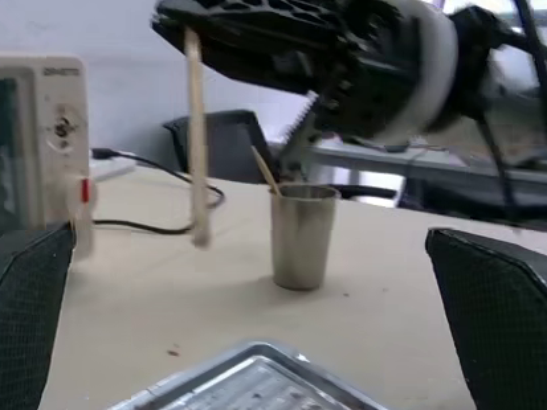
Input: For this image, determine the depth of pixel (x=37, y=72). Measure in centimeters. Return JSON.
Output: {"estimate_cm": 35.3}
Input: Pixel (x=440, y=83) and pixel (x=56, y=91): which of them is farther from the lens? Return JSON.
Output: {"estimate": "pixel (x=56, y=91)"}
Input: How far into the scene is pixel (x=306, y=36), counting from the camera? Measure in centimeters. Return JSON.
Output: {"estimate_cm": 21.2}
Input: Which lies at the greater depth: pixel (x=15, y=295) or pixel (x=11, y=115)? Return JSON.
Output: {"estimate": "pixel (x=11, y=115)"}
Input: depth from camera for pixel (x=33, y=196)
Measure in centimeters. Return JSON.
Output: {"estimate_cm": 37.5}
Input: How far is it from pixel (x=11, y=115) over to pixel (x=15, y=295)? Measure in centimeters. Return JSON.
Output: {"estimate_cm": 32.5}
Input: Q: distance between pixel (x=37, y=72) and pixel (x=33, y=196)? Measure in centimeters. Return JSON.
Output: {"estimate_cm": 9.3}
